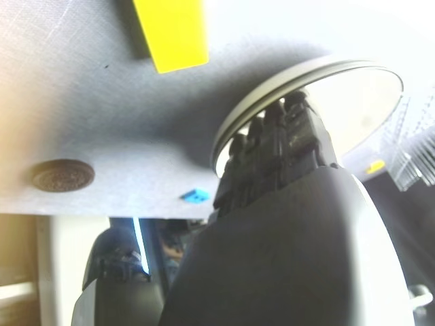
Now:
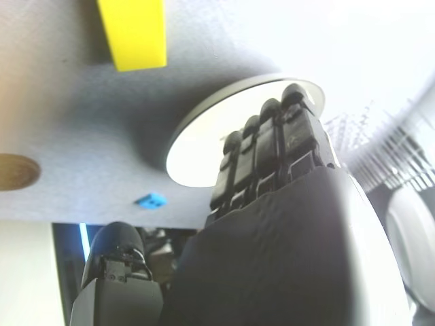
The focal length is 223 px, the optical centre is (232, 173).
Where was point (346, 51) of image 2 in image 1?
[418, 23]
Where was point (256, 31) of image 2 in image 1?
[308, 10]
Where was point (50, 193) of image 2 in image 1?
[105, 192]
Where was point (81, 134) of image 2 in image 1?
[128, 137]
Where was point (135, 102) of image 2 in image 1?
[177, 103]
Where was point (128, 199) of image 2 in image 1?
[174, 194]
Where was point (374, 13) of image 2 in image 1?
out of view
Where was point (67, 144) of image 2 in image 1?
[116, 147]
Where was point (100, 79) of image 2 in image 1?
[142, 82]
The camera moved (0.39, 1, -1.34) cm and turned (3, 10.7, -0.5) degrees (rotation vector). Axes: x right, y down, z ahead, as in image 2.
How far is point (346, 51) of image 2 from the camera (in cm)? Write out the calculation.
Match in image 1: (418, 23)
Lens distortion: too large to triangulate
Depth ≈ 23.2 cm
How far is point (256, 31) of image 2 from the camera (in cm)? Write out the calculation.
Match in image 1: (308, 10)
Lens distortion: small
Without the rotation = (308, 10) rotated by (-3, -10.7, 0.5) degrees = (263, 34)
Disparity in x = 263 − 256 = 7 px, too small to triangulate
Depth ≈ 16.6 cm
